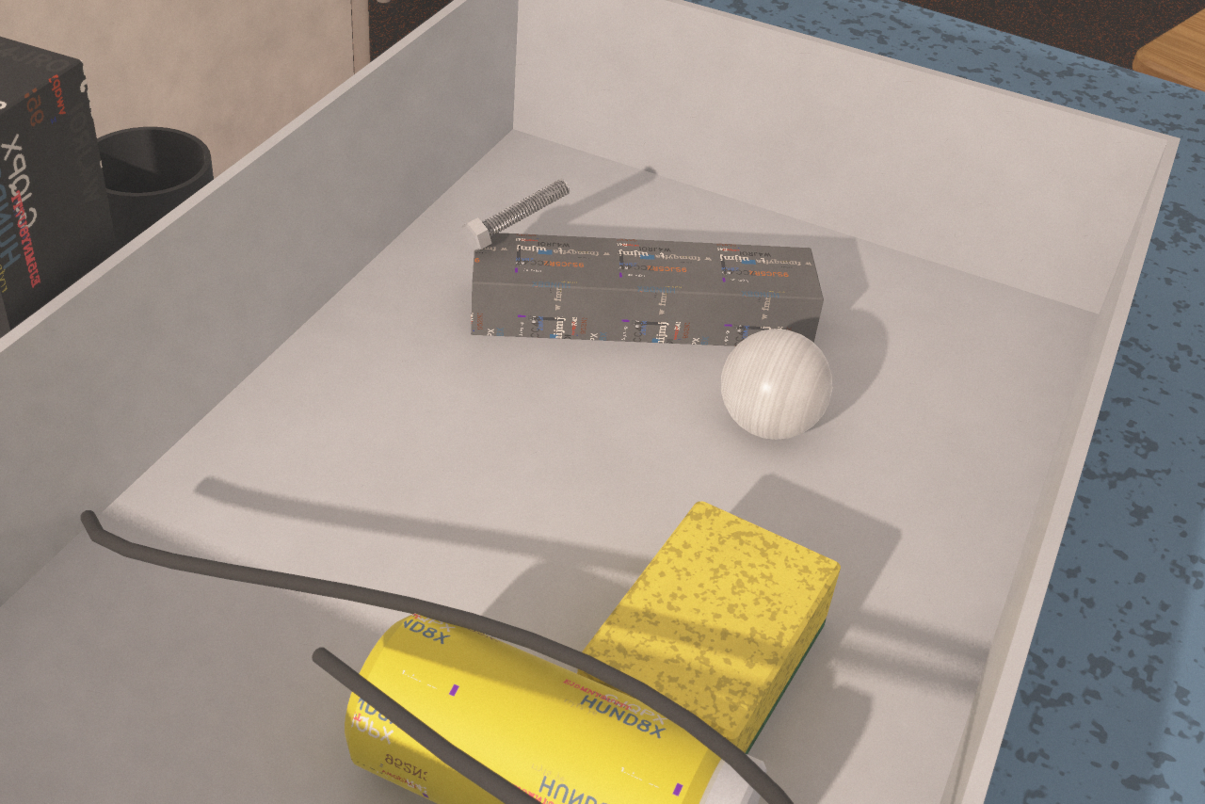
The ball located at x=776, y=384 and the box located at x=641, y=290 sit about 4 inches from each other.
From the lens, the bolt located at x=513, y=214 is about 30 inches away.
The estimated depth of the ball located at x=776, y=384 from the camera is 27 inches.
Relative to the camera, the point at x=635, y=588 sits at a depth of 23 inches.
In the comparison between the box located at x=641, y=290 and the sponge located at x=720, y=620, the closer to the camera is the sponge.
